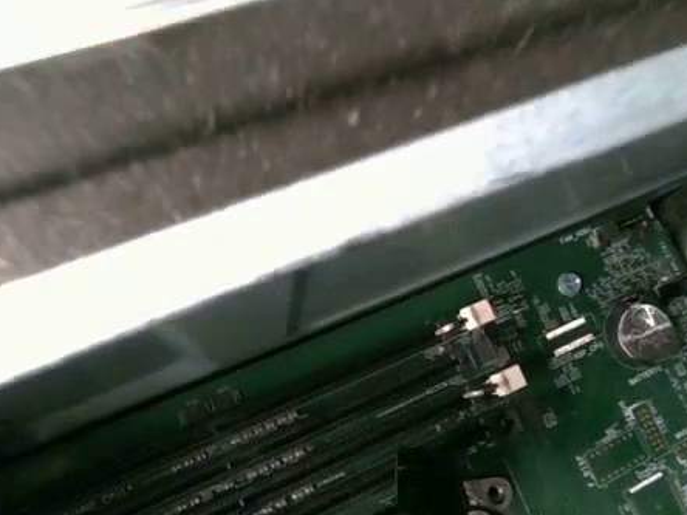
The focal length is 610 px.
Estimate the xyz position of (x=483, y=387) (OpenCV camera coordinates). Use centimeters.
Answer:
(4.2, 3.9, 18.3)

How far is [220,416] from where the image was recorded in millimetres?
178

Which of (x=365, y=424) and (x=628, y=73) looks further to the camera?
(x=365, y=424)

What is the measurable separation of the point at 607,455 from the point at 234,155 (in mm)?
184

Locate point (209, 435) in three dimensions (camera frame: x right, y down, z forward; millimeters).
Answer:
(-37, 50, 176)

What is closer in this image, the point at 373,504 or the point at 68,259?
the point at 68,259

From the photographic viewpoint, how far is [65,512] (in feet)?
0.545

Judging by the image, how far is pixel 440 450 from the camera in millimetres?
180

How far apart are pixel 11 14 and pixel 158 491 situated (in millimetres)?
174

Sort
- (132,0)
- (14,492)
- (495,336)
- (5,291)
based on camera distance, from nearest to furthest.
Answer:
(5,291), (14,492), (495,336), (132,0)

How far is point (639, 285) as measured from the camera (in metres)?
0.203

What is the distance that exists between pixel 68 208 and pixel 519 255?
174mm

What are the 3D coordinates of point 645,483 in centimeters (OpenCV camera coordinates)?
(9.4, 7.0, 18.6)

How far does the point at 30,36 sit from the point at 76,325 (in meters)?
0.224

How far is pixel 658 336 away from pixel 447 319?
70 millimetres

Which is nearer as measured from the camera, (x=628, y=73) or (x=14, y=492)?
(x=628, y=73)

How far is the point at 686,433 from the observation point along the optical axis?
19.1 centimetres

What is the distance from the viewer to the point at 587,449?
187 millimetres

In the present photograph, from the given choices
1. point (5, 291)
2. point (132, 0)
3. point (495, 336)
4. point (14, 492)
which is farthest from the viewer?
point (132, 0)

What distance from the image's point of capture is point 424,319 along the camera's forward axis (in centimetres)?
19.1

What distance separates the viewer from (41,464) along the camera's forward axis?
170mm

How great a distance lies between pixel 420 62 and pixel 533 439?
0.168 meters

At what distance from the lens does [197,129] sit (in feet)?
0.128
